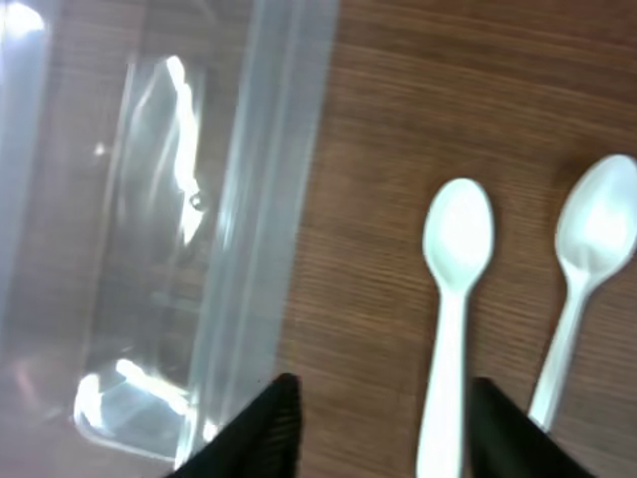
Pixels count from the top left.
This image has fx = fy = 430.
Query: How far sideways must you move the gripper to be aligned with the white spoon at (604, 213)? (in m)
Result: right: 0.102m
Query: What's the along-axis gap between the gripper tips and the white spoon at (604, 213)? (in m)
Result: 0.115m
